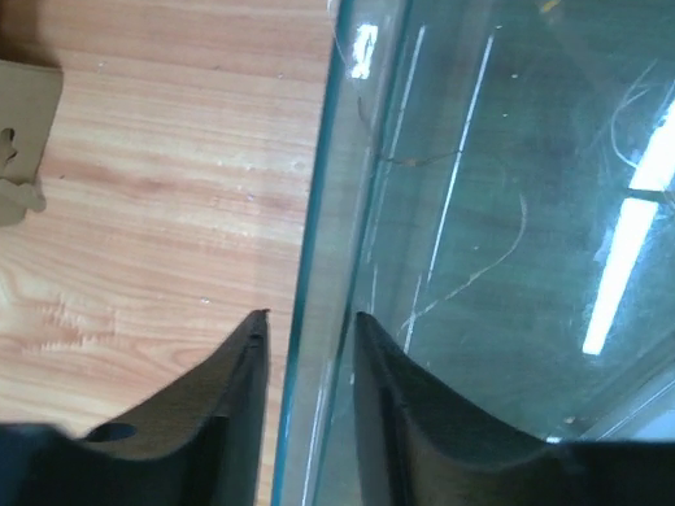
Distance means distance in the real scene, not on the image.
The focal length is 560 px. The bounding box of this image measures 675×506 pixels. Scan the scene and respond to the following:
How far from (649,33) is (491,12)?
1.90 inches

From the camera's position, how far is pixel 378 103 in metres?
0.119

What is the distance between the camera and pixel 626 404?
0.743 ft

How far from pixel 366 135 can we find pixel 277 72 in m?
0.095

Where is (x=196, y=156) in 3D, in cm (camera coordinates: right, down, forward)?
(-5.6, -3.8, 22.1)

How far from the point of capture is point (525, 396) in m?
0.235

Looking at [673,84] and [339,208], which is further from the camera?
[673,84]

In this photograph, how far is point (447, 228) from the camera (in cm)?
21.3

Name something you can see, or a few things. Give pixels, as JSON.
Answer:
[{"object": "clear tray", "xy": [482, 187]}]

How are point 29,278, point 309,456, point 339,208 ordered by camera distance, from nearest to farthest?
point 339,208, point 309,456, point 29,278

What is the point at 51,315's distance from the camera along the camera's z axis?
0.269 metres

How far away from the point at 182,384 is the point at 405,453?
42 millimetres

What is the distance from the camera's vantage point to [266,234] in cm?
22.9

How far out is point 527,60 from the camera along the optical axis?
0.609 feet

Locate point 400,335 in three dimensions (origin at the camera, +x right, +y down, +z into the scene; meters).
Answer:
(0.026, 0.034, 0.235)

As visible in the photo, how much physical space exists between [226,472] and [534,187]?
0.534 ft

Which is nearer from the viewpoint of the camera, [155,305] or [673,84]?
[673,84]

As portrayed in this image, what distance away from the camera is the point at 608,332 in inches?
8.54
